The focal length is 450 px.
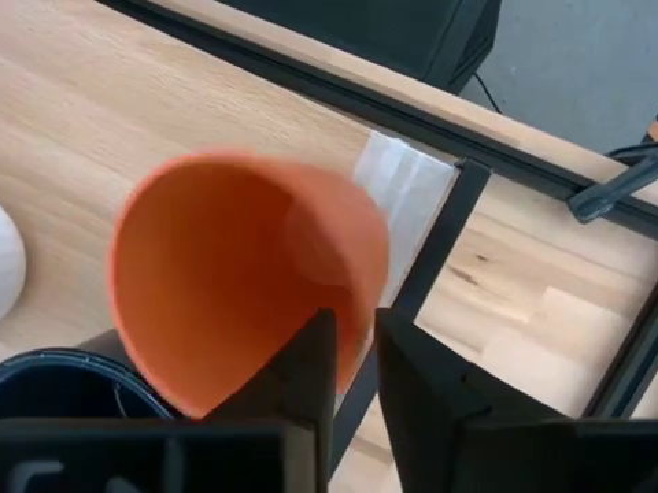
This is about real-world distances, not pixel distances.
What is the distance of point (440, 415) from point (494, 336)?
333 millimetres

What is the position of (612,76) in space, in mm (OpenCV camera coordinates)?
(701, -423, 1109)

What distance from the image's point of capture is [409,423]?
0.261ft

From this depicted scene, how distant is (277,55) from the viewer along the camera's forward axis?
34.3 cm

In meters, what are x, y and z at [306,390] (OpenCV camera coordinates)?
(-0.003, 0.021, 0.065)

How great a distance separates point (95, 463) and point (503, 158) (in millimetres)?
343

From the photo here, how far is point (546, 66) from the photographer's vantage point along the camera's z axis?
1.122 metres

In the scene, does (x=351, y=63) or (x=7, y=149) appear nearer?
(x=7, y=149)

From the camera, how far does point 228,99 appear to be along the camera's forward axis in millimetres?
226

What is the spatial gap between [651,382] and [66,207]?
1.417ft

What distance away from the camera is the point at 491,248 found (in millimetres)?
356

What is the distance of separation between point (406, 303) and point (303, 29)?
0.643 m

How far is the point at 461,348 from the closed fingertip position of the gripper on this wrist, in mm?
295

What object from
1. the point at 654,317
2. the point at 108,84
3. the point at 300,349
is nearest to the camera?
the point at 300,349

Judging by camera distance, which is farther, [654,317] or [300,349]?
[654,317]

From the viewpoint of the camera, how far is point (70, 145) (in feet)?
0.788

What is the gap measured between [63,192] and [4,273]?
5.3cm

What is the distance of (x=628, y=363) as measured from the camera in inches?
13.61

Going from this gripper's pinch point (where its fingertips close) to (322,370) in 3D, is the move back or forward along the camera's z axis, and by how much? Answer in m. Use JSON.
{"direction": "back", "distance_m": 0.037}

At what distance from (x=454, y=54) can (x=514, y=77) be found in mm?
541

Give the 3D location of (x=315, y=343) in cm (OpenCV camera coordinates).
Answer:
(-0.2, 1.8, 8.3)

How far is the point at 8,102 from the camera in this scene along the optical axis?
0.794 ft

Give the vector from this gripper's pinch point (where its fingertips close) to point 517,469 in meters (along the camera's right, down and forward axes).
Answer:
(0.013, 0.004, -0.063)

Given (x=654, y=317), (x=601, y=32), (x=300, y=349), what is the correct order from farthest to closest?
(x=601, y=32), (x=654, y=317), (x=300, y=349)

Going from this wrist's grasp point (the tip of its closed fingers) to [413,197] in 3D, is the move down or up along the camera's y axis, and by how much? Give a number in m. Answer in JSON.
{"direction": "up", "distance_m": 0.042}

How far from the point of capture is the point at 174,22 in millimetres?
340

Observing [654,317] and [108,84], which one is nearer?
[108,84]
